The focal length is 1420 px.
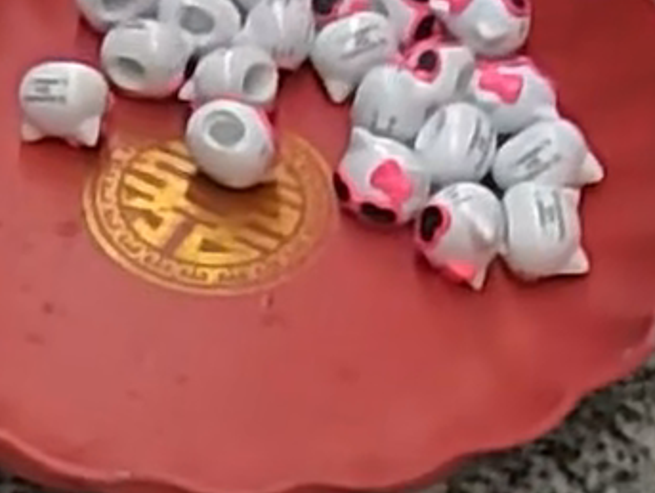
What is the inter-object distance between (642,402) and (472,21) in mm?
124

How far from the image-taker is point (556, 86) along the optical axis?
410 millimetres

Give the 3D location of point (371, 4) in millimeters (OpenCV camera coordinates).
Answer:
(13, -72, 429)

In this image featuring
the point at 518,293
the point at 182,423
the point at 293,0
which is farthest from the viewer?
the point at 293,0

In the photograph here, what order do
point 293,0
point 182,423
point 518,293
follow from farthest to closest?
point 293,0
point 518,293
point 182,423

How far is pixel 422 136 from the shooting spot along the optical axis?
398 millimetres

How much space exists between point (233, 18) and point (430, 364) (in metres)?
0.128

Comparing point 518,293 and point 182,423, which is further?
point 518,293

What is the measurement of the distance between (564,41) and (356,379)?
0.122 metres

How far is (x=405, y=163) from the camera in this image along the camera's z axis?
0.389 m

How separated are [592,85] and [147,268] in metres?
0.134

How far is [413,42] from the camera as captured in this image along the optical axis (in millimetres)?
426

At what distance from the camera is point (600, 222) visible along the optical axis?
391mm

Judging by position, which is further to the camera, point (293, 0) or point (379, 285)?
point (293, 0)

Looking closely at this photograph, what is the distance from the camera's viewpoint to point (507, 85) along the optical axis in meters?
0.406

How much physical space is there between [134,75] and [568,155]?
0.409 feet

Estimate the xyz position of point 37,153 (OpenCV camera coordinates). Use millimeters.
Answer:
(-83, -27, 401)

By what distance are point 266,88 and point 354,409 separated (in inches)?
4.13

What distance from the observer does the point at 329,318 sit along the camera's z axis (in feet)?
1.219

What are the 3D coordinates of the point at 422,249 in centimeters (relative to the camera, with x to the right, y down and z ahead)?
(2.5, 0.1, 37.5)

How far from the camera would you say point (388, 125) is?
395 mm

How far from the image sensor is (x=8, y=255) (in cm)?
37.5
